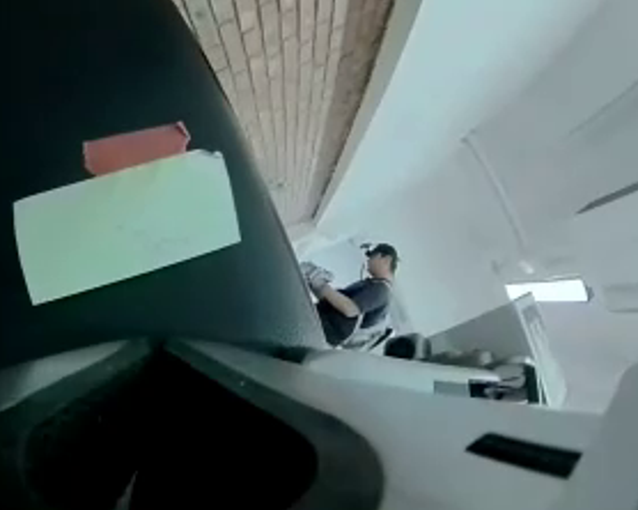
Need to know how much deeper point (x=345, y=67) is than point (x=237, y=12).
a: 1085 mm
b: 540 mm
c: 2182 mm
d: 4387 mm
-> b: 540 mm
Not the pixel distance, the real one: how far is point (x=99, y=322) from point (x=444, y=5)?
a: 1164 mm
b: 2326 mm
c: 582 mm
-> a: 1164 mm
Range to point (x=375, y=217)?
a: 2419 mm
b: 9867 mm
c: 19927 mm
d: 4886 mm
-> d: 4886 mm
